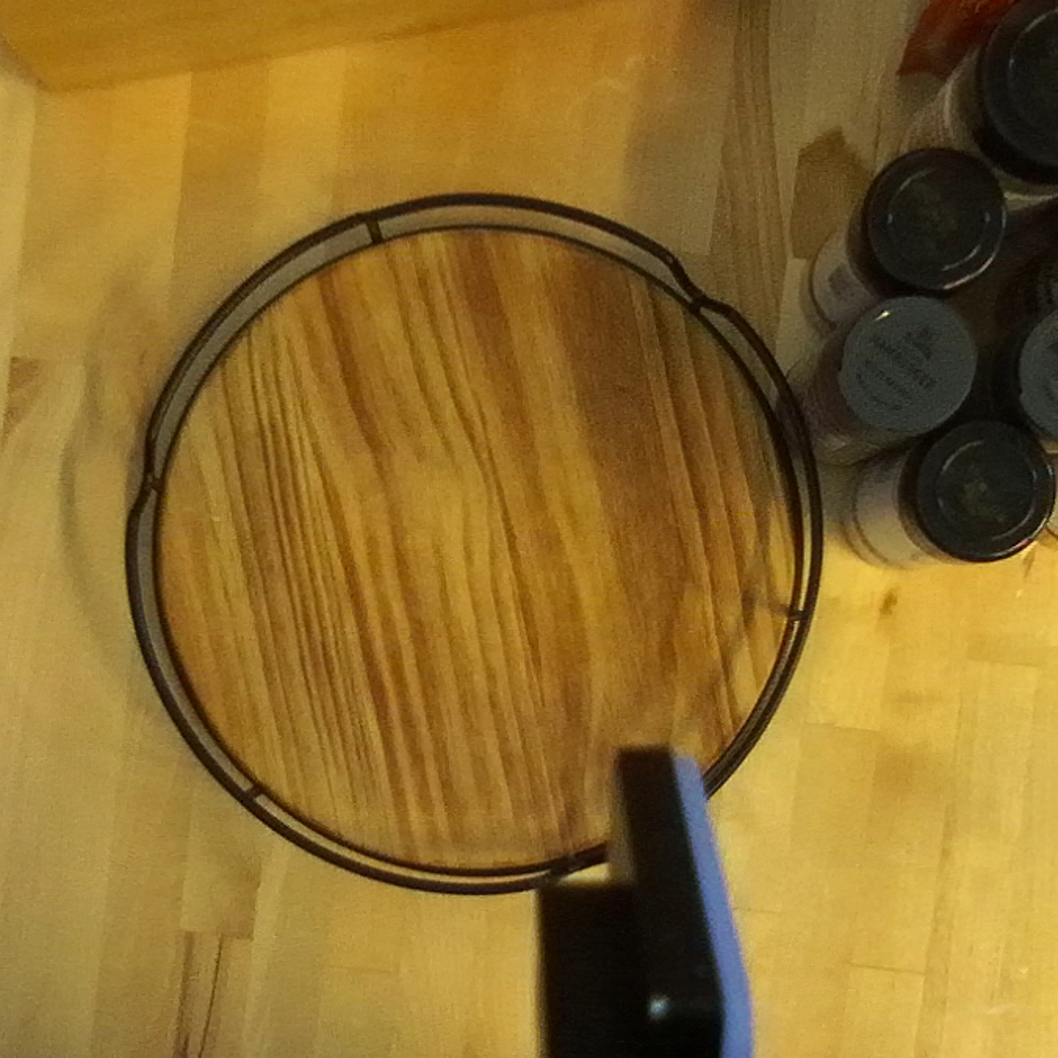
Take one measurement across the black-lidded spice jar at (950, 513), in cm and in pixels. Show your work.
Actual size ≈ 3.9 cm
Edge pixels: (945, 431), (953, 561)
Apparent size = sqrt((953 - 945)^2 + (561 - 431)^2) = 130 px
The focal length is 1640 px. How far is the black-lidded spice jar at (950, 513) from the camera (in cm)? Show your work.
Distance = focal length * actual size / apparent size = 1640 * 3.9 / 130 = 49.2 cm
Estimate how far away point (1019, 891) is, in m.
0.614
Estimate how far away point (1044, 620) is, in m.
0.609
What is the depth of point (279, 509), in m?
0.587
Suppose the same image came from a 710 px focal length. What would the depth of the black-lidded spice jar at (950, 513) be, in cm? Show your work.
Distance = focal length * actual size / apparent size = 710 * 3.9 / 130 = 21.3 cm
